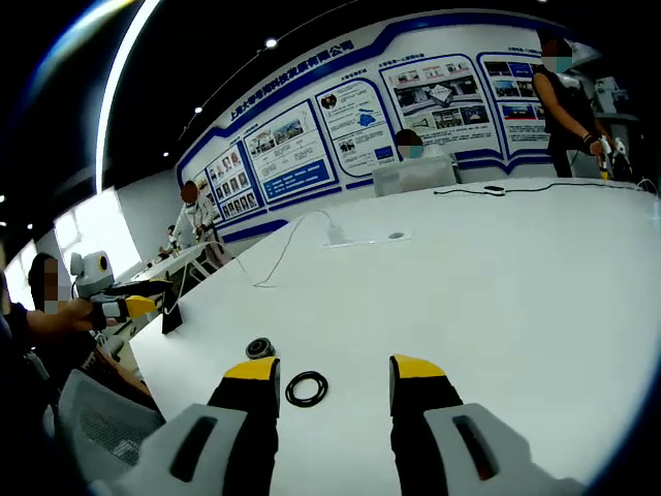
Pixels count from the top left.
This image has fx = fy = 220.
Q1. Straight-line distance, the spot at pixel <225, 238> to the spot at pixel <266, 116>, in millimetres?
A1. 2346 millimetres.

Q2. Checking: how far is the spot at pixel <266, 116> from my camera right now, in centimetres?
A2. 225.1 centimetres.

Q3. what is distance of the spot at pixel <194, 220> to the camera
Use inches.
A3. 80.8 inches.

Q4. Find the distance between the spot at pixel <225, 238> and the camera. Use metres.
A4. 3.691 metres.

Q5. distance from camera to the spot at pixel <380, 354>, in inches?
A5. 9.2 inches.

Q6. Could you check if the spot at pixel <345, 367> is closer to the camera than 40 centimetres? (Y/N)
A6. Y.

